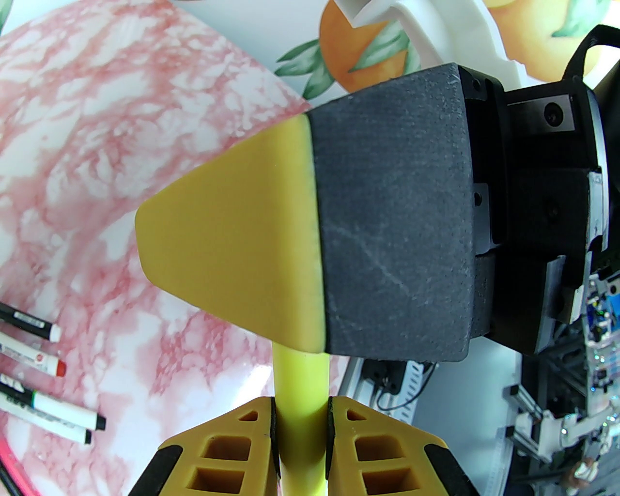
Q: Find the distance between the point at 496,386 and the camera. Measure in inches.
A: Somewhere near 22.6 in.
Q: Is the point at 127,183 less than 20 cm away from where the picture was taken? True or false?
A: false
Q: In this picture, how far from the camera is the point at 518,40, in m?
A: Estimated at 0.342 m.
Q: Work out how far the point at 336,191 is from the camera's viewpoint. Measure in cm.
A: 4.6 cm, roughly.
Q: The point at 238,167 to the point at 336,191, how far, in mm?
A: My estimate is 15 mm.
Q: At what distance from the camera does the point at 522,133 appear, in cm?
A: Roughly 6.5 cm from the viewpoint.
